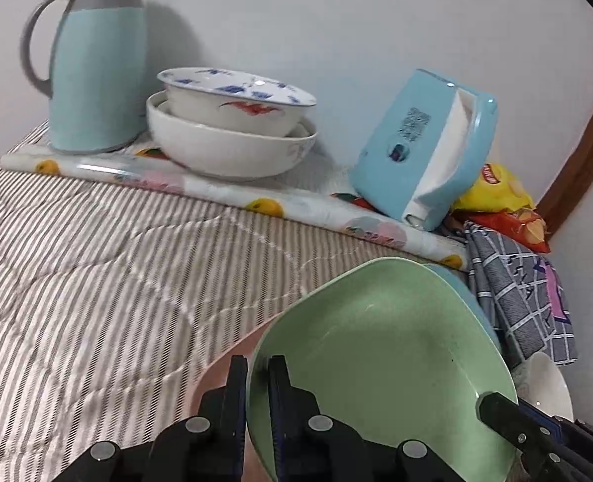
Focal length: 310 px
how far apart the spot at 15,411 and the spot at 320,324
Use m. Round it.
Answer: 0.20 m.
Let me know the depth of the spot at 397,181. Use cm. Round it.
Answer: 36 cm.
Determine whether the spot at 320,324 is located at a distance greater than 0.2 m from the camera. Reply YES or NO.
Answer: NO.
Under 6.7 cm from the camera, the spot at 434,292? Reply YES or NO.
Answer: NO.
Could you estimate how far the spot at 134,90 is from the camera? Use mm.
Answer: 295 mm.
